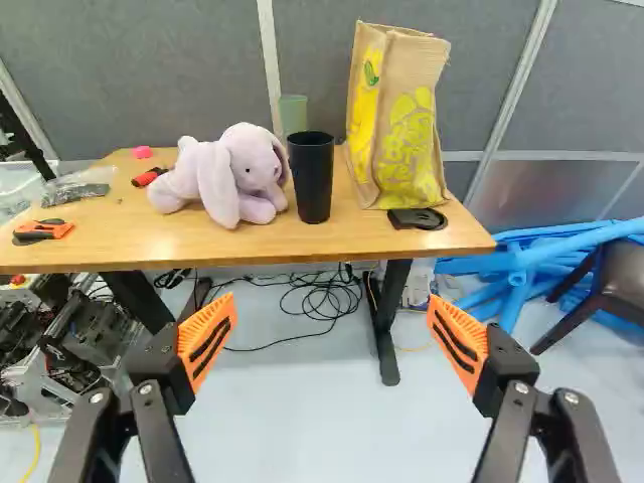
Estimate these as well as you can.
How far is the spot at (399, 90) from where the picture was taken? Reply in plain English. Maybe 0.393m.
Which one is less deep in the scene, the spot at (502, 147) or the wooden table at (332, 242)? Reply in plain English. That would be the wooden table at (332, 242).
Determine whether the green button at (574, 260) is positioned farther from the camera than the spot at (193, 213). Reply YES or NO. I can't see the green button here.
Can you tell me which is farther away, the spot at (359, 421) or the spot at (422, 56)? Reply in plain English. Farther: the spot at (359, 421)
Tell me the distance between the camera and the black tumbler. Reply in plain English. It's 0.444m away.
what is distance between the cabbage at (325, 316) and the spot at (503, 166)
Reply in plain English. I don't see a cabbage.
